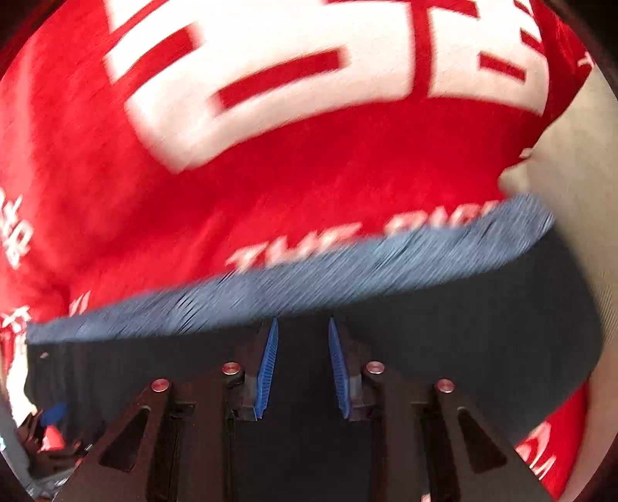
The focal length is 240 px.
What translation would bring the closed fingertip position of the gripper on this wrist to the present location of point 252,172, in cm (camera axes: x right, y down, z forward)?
(-4.0, -10.1, 2.9)

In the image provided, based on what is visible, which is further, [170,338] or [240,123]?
[170,338]

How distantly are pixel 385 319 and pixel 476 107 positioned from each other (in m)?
0.176

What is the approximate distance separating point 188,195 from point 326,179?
0.109 m

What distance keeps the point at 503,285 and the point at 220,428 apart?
180mm

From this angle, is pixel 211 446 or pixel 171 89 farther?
pixel 171 89

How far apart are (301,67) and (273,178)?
85mm

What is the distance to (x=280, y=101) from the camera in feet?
0.381

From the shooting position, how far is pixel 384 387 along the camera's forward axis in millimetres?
66

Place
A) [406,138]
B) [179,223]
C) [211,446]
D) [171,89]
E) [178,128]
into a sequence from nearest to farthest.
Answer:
[211,446]
[171,89]
[178,128]
[406,138]
[179,223]

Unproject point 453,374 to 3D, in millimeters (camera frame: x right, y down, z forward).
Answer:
(89, 68, 112)

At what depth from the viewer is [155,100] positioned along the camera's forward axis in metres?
0.093

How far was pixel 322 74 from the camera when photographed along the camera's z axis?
10.4 centimetres

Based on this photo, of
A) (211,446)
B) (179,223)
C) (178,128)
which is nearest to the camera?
(211,446)

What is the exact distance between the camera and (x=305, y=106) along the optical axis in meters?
0.122

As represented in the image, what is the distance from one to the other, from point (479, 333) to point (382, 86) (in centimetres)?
16.8

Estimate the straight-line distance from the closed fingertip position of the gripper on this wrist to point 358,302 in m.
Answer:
0.036

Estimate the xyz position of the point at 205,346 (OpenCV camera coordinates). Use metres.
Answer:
(-0.072, 0.060, 0.151)

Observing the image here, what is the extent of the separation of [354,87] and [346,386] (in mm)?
154

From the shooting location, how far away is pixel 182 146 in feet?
0.410

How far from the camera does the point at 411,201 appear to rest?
0.179 m

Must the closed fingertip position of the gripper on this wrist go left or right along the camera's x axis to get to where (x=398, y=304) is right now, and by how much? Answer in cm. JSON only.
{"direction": "right", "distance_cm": 5.5}

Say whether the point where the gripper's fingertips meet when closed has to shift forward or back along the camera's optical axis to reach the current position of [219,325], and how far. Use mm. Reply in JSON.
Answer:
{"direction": "forward", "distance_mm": 27}

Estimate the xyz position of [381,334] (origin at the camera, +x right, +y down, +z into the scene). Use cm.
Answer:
(4.4, 4.3, 13.2)

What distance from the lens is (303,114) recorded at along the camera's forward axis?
0.126 m

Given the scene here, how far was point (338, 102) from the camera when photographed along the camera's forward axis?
0.398 feet

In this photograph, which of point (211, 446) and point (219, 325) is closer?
point (211, 446)
